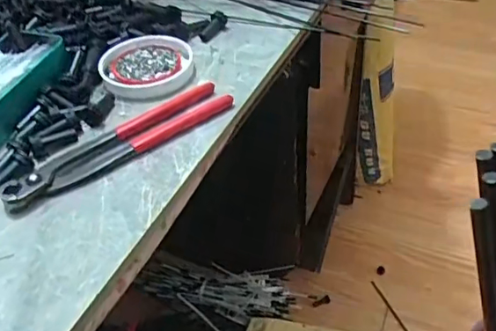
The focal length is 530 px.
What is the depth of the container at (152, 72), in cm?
51.4
